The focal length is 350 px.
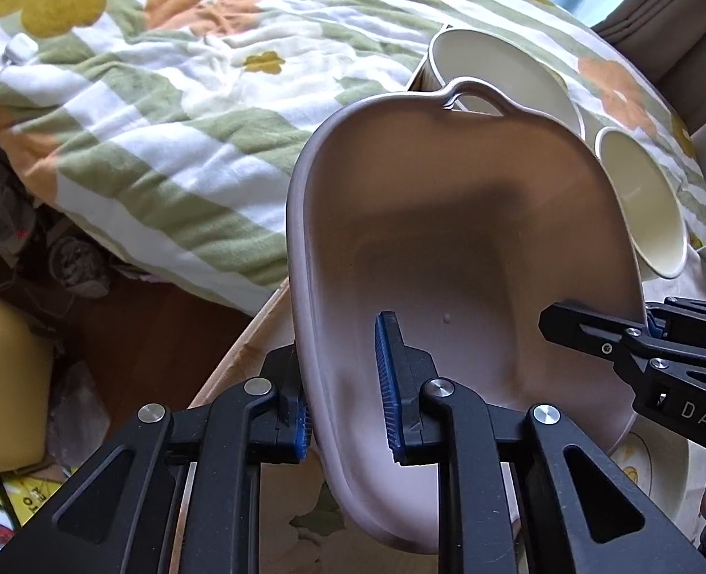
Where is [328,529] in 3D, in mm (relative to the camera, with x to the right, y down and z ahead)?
(-11, 117, 139)

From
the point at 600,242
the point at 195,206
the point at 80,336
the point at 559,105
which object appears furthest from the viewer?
the point at 80,336

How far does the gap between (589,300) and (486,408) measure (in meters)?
0.107

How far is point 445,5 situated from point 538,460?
0.790 metres

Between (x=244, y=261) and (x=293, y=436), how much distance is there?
1.120 ft

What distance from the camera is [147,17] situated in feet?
1.249

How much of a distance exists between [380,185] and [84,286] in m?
0.915

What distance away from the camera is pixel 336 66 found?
44.3 cm

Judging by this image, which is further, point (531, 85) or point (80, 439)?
point (80, 439)

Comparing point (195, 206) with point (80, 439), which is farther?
point (80, 439)

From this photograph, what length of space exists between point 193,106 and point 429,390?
459mm

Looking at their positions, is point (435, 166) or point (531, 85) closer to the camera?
point (435, 166)

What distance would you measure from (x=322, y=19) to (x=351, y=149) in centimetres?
53.9

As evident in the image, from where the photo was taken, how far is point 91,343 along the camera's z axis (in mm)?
755

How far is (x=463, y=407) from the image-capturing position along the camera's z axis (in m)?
0.075

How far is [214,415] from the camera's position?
0.071 meters

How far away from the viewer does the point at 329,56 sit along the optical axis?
0.446m

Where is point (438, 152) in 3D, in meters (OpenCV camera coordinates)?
(0.035, -0.053, 0.131)

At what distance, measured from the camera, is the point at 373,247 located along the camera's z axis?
0.148 meters

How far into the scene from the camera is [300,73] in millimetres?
429

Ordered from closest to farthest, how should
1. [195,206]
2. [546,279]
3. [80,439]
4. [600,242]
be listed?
1. [600,242]
2. [546,279]
3. [195,206]
4. [80,439]

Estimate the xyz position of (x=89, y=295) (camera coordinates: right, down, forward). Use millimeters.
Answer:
(-702, 51, 752)

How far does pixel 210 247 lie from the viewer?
388mm
